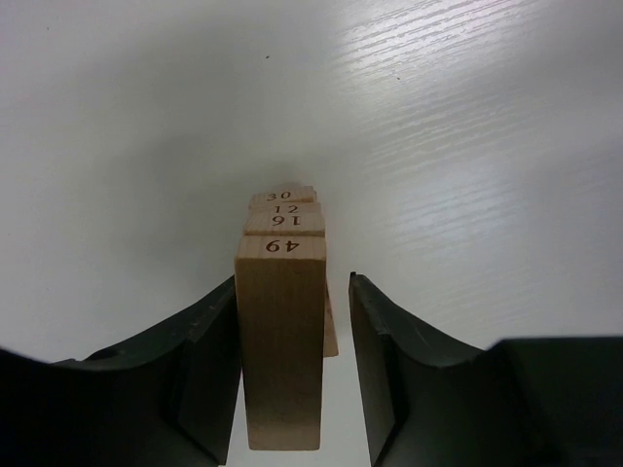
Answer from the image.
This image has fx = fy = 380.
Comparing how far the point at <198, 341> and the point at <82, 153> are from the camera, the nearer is the point at <198, 341>.
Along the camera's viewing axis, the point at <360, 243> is 176 mm out.
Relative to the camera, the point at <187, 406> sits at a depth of 79 mm.
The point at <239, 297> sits 108 mm from the camera.
